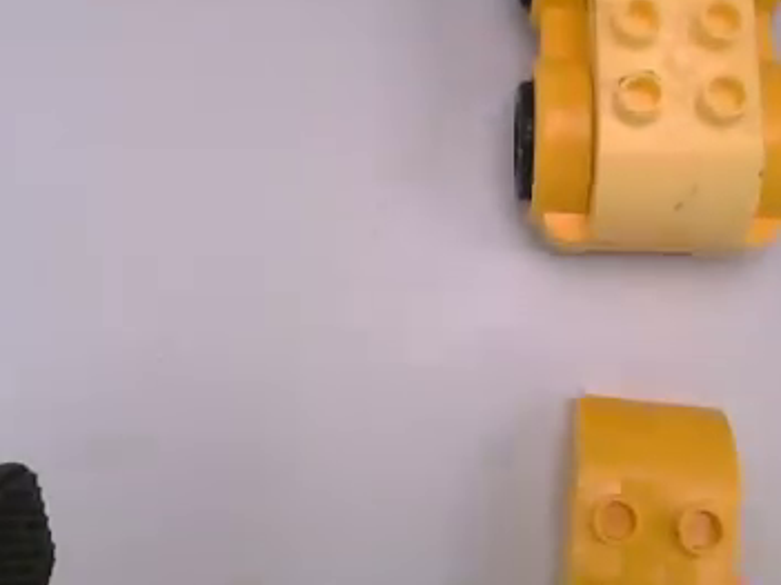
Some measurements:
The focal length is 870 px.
**Question:** To get the tool pointing straight at the yellow two-by-two block @ (x=661, y=130), which way do I go and by how much?
**Answer:** Right by 4 centimetres and up by 1 centimetre

**Question:** By how much should the gripper move forward to bring its tips level with the yellow two-by-two block @ (x=661, y=130)?
**Answer:** 8 centimetres

